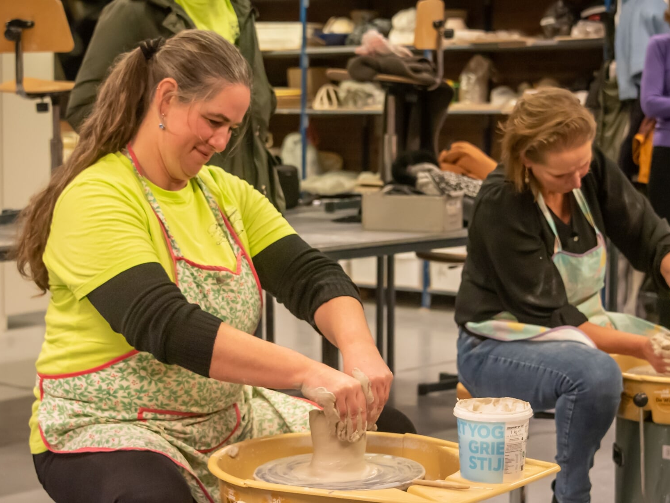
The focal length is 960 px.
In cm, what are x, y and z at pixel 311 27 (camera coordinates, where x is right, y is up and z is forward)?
(-16, 151, 646)

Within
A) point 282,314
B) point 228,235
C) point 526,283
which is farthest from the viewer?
point 282,314

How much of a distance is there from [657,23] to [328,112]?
2345 mm

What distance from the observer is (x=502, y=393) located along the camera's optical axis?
7.15 feet

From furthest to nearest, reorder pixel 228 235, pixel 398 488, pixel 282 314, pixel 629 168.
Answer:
pixel 282 314 → pixel 629 168 → pixel 228 235 → pixel 398 488

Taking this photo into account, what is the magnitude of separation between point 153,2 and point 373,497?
77.5 inches

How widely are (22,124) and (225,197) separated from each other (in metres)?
3.96

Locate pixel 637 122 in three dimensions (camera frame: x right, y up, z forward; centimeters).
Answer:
(140, 60, 443)

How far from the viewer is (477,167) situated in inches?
149

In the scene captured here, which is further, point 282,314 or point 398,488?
point 282,314

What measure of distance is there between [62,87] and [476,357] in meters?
2.42

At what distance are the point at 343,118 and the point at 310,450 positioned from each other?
5519mm

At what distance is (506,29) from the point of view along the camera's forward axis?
20.2ft

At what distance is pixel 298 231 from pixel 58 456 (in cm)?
174

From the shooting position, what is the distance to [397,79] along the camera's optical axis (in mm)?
3568

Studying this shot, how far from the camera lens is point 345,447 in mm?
1343

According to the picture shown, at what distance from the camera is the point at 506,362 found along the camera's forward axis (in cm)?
215

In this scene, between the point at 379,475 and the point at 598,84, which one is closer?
the point at 379,475

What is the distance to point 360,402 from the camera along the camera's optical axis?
51.5 inches

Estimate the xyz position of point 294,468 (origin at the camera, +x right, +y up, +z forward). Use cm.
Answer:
(-6, -32, 141)

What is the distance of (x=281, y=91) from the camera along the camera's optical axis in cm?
638

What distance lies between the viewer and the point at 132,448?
54.3 inches
